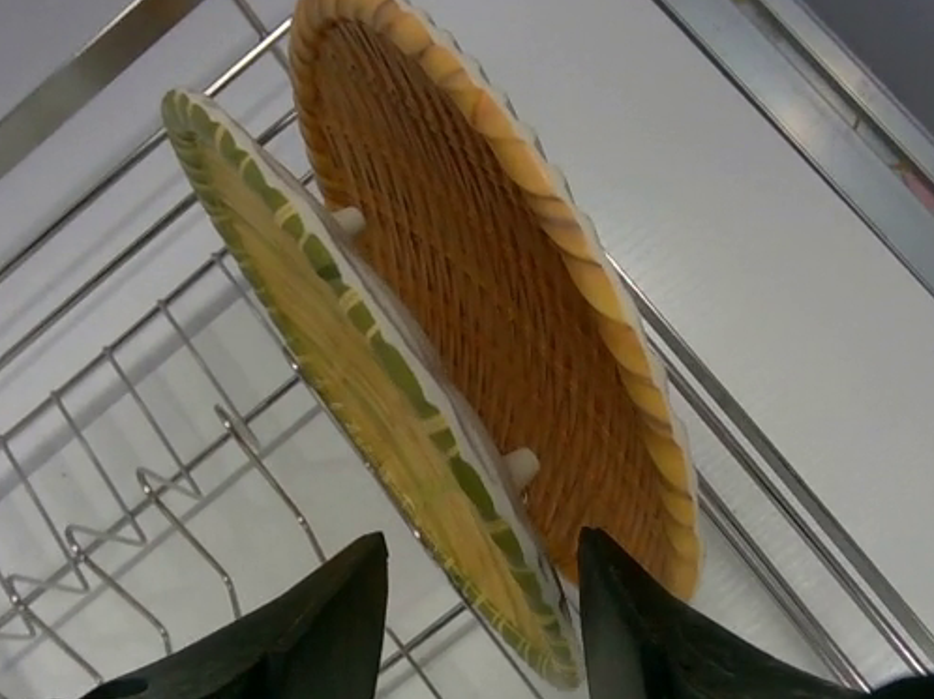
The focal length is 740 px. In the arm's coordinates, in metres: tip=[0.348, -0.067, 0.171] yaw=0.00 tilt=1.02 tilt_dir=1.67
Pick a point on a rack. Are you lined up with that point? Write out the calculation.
Rack: pixel (180, 480)
Spot straight below the gripper: (557, 551)
Offset right in the picture ≈ -0.160 m
Offset up in the picture ≈ 0.032 m
Picture right, in the arm's axes = (cos(yaw), sin(yaw)) = (cos(0.00), sin(0.00)) = (1.000, 0.000)
Picture up, in the arm's axes = (-sin(yaw), cos(yaw)) = (0.000, 1.000)
Move = offset right × picture right + offset up × picture up = -0.160 × (1.000, 0.000) + 0.032 × (0.000, 1.000) = (-0.160, 0.032) m
Goal = tip + move = (0.348, -0.067) + (-0.160, 0.032) = (0.188, -0.035) m
Distance to move = √((-0.160)² + 0.032²) = 0.163 m
Lined up (within 0.02 m)? 0.163 ≥ 0.02, so no
